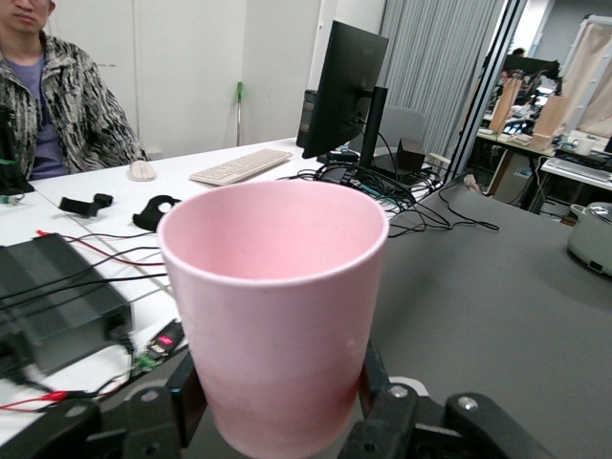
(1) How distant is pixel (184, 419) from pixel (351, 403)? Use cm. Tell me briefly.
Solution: Straight line: 5.8 centimetres.
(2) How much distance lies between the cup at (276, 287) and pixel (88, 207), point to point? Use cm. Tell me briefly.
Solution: They're about 84.4 centimetres apart.
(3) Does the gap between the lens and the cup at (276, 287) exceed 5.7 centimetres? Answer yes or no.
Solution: Yes
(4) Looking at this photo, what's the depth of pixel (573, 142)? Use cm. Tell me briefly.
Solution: Close to 243.6 centimetres.
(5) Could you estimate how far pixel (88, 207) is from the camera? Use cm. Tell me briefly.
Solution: Its depth is about 78.5 centimetres.
